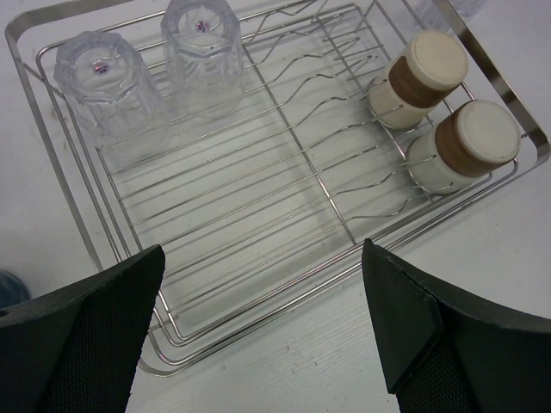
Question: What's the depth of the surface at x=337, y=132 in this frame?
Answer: 41 centimetres

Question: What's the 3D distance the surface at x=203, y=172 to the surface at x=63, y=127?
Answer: 15 centimetres

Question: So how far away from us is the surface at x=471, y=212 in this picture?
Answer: 41 centimetres

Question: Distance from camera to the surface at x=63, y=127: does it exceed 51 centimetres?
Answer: No

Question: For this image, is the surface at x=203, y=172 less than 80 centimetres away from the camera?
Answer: Yes

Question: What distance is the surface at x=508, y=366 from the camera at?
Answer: 6 centimetres

